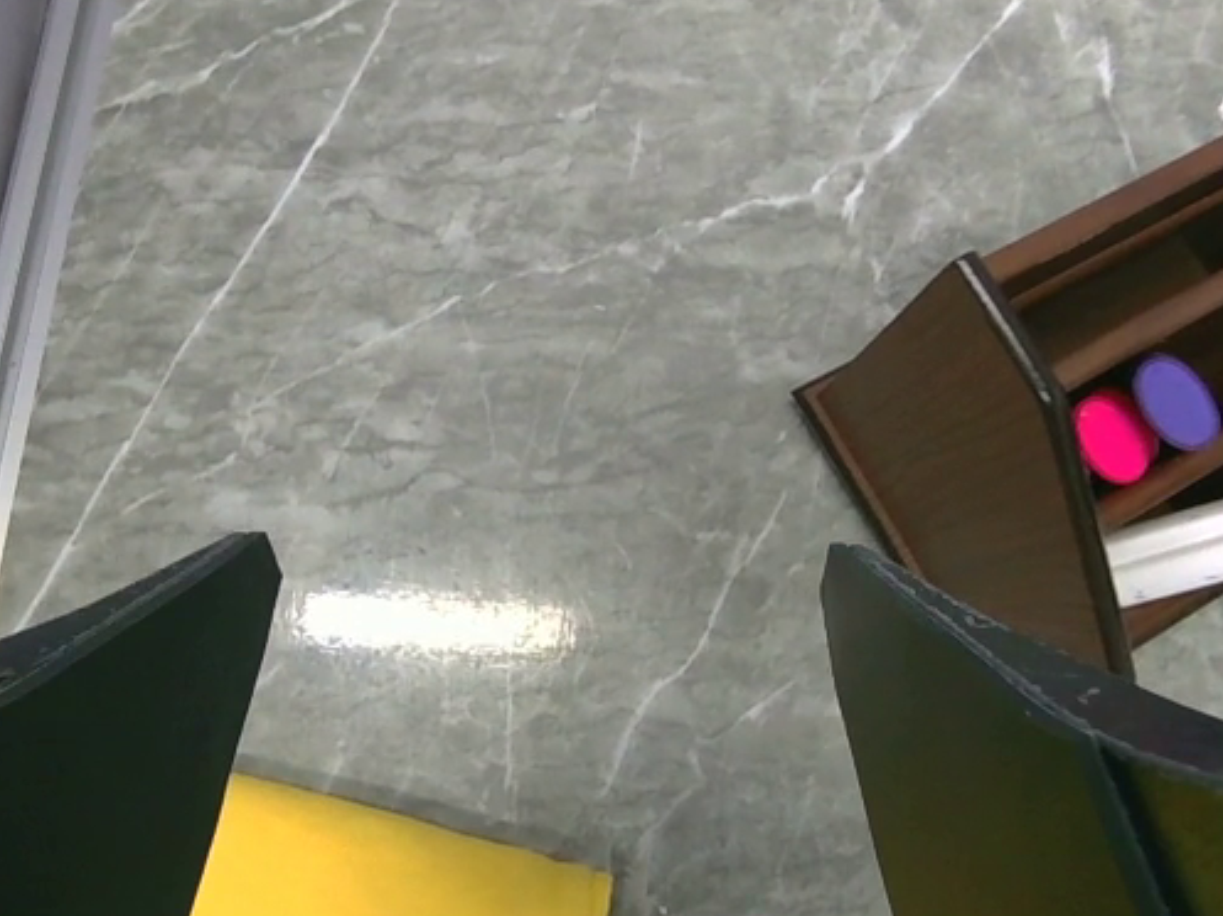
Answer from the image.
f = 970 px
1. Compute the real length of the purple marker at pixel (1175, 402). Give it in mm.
approx. 26 mm
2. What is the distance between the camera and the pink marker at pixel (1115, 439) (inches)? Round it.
approx. 11 in
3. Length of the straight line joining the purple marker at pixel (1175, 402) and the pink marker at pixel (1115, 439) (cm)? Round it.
approx. 2 cm
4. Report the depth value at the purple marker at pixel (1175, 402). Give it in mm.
approx. 249 mm
